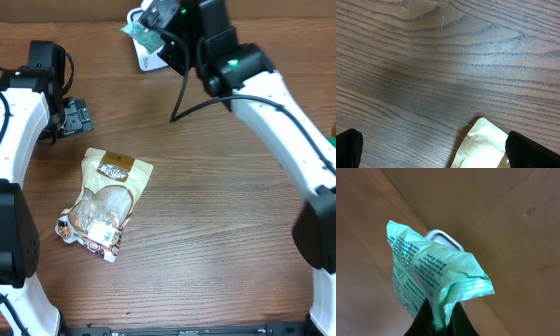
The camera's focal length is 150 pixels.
[request] The gripper must shift which way to line up with the snack bag at (481, 144), left or right?
[reply] right
[request] How far forward of the tool tip is the snack bag at (481, 144), along the tool axis, in centimetres? A rough figure will do. Leave out the unit.
[reply] 5
[request] Which one, up or down in the camera frame, makes the tool point straight at the snack bag at (481, 144)?
[reply] down
